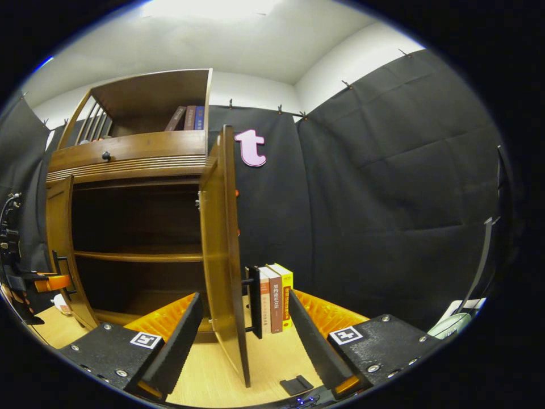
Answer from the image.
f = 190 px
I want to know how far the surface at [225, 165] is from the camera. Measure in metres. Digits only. 0.177
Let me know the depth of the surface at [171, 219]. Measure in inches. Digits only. 29.0
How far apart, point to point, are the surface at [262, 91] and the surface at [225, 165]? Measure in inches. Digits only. 104.1
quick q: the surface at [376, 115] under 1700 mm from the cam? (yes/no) yes
